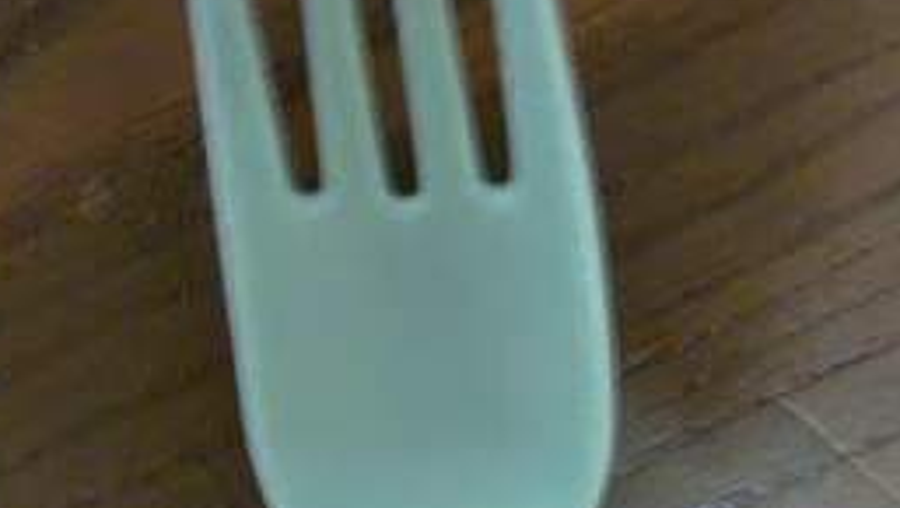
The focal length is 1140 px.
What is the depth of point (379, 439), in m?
0.080
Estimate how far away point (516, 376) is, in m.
0.078
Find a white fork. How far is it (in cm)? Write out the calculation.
Location: (414, 303)
Endpoints: (246, 431), (611, 383)
Apparent span = √((611 − 246)² + (431 − 383)²) = 368 px
True span ≈ 2.6 cm
Depth = focal length × true span ÷ apparent span = 1140 × 2.6 ÷ 368 = 8.1 cm
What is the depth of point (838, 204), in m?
0.078
